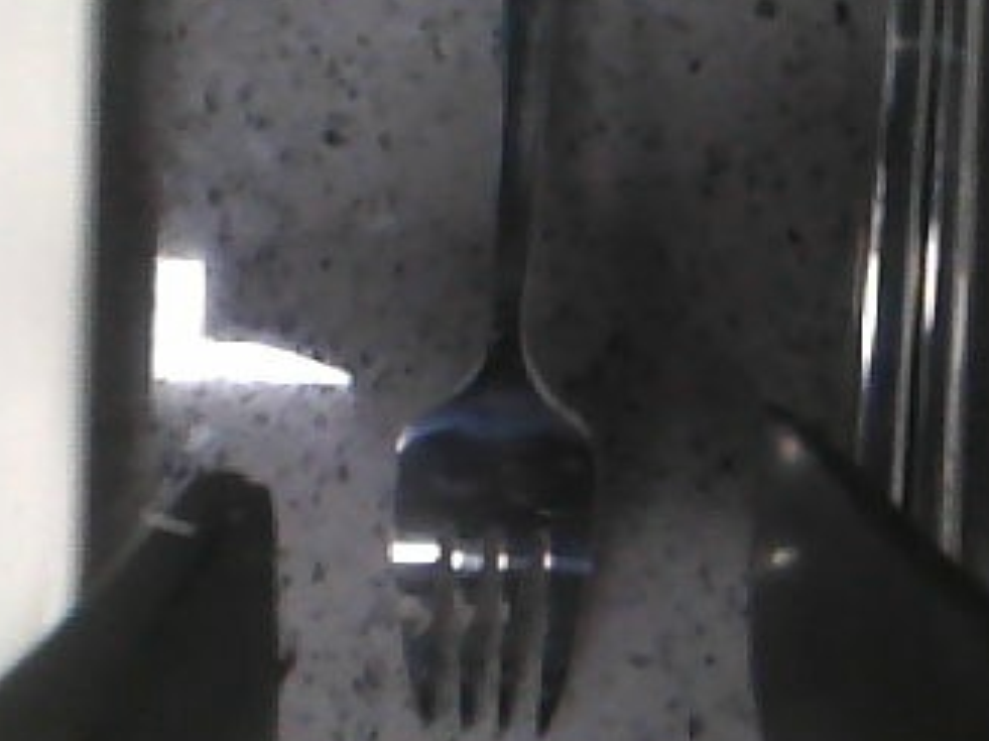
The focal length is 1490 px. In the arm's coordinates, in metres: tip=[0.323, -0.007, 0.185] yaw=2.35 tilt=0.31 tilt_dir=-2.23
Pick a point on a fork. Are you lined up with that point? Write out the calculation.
Fork: at (491, 561)
Where the gripper would land: (547, 402)
Offset right in the image ~ -0.006 m
Offset up in the image ~ -0.019 m
Image right, in the arm's axes = (cos(yaw), sin(yaw)) = (cos(2.35), sin(2.35)) = (-0.703, 0.711)
Image up, in the arm's axes = (-sin(yaw), cos(yaw)) = (-0.711, -0.703)
Move = offset right * image right + offset up * image up = -0.006 * (-0.703, 0.711) + (-0.019) * (-0.711, -0.703) = (0.018, 0.009) m
New position = tip + move = (0.323, -0.007) + (0.018, 0.009) = (0.341, 0.002) m
Distance to move = sqrt(0.018**2 + 0.009**2) = 0.02012 m
Lined up (within 0.02 m)? 0.02012 >= 0.02, so no
